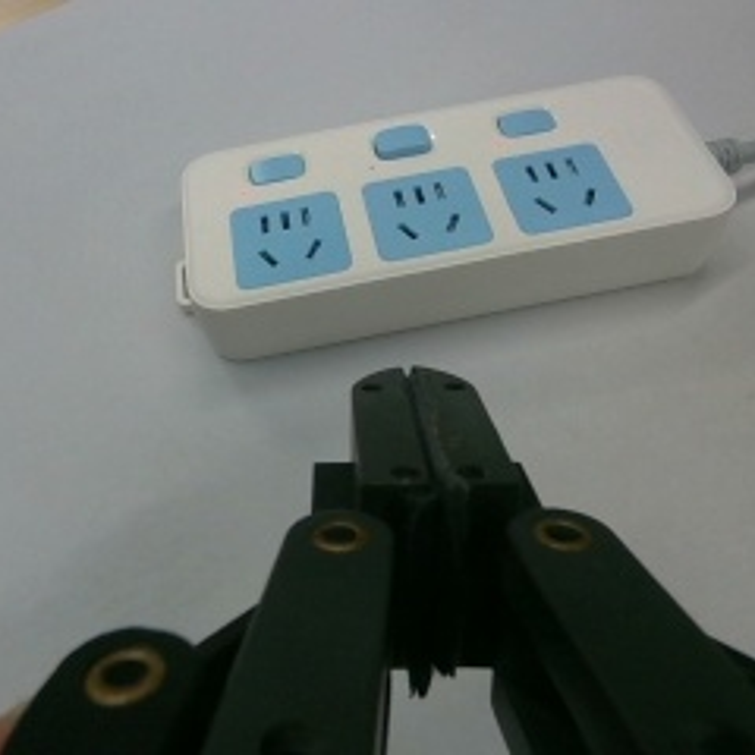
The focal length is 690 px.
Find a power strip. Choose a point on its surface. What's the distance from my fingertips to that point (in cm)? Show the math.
Where the fingertips would meet: at (410, 423), depth ≈ 11.4 cm
Power strip: at (438, 215), depth ≈ 20.6 cm
Forward = object depth - fingertip depth = 20.6 - 11.4 = 9.2 cm
Right of the fingertips ≈ 1.6 cm
Down from the fingertips ≈ -5.6 cm
Total distance = √(forward² + right² + down²) = √(9.2² + 1.6² + (-5.6)²) = 10.9 cm
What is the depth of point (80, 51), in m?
0.328
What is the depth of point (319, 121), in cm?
28.3
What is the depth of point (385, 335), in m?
0.221
